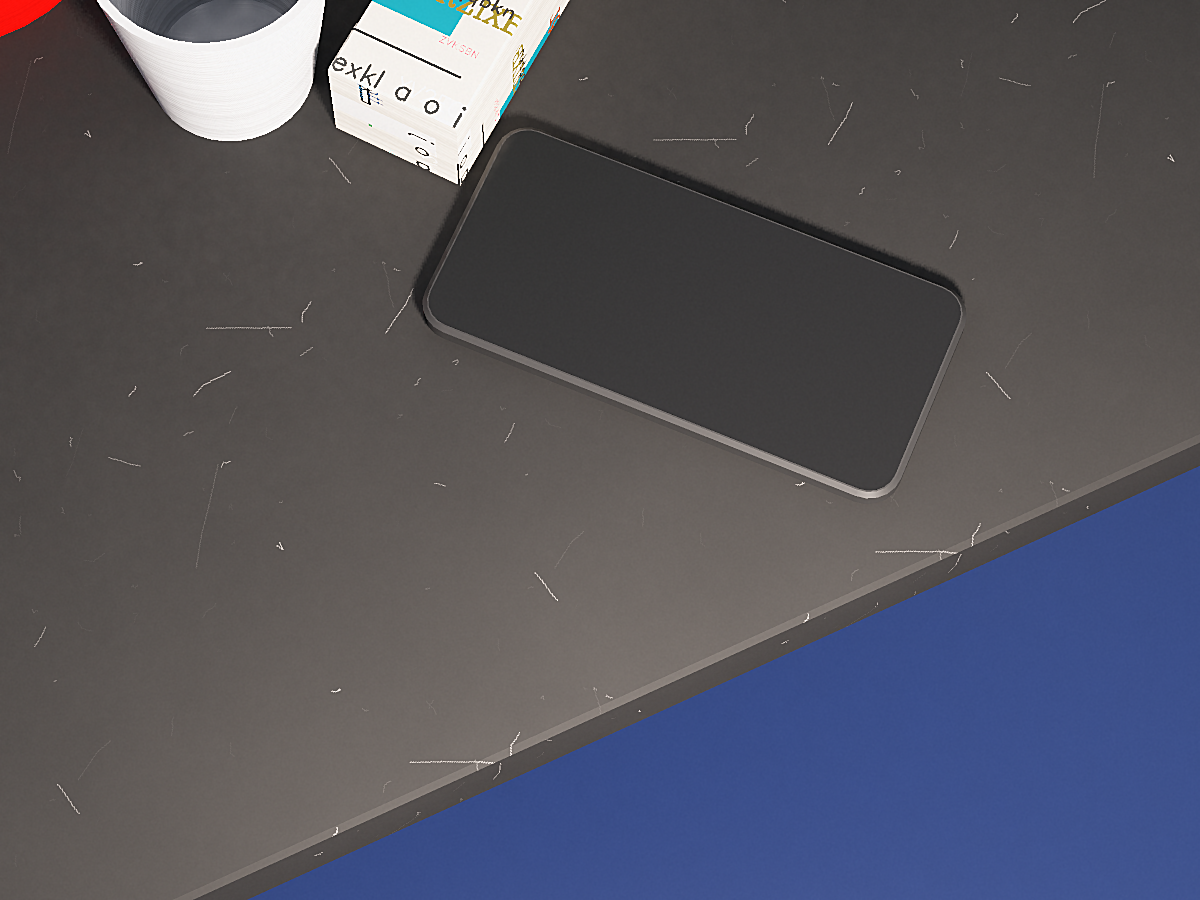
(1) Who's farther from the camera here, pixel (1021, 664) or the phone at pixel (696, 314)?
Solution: Looking at pixel (1021, 664) and the phone at pixel (696, 314), the one further back is pixel (1021, 664).
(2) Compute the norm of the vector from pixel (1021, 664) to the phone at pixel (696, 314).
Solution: Going straight from pixel (1021, 664) to the phone at pixel (696, 314) covers 788 mm.
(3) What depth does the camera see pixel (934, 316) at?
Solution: Looking through the camera, pixel (934, 316) is about 980 mm away.
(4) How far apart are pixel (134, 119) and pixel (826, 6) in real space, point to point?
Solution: The vector from pixel (134, 119) to pixel (826, 6) has a length of 230 mm.
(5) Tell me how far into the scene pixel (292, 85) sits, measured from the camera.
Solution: In this image, the depth of pixel (292, 85) is roughly 987 mm.
